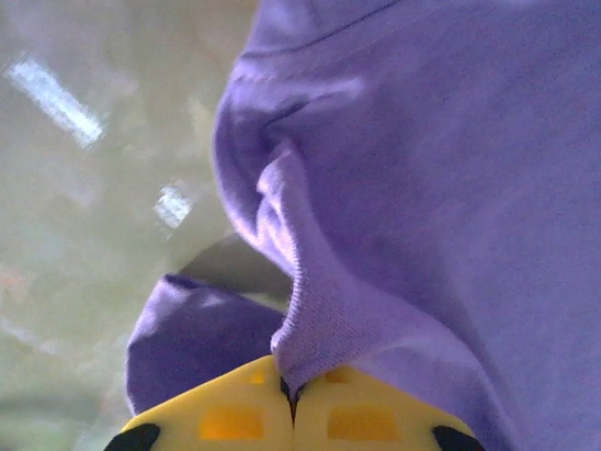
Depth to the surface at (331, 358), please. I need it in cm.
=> Looks like 8.3 cm.
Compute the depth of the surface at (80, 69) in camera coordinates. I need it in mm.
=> The camera is 104 mm from the surface at (80, 69).
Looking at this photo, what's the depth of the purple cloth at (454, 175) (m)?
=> About 0.135 m from the camera.
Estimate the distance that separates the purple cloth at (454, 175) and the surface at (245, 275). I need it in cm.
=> It's about 7.6 cm.
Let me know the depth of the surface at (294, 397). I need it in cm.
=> It's roughly 7.2 cm from the lens.
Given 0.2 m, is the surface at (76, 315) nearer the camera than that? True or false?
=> true
